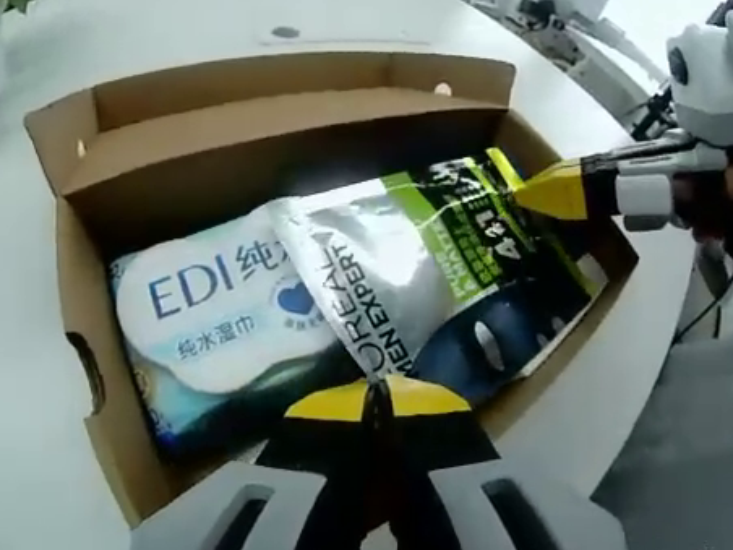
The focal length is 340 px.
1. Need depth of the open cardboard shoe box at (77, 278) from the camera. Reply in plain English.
About 9.4 centimetres from the camera.
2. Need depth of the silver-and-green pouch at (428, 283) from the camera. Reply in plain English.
About 15.1 centimetres from the camera.
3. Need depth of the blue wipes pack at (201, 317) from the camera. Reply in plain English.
About 12.5 centimetres from the camera.
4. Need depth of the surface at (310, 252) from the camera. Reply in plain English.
About 14.0 centimetres from the camera.
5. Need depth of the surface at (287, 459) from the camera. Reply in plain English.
About 7.0 centimetres from the camera.
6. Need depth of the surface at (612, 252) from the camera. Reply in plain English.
About 19.3 centimetres from the camera.
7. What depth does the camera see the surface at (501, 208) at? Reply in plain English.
The surface at (501, 208) sits about 19.0 centimetres away.
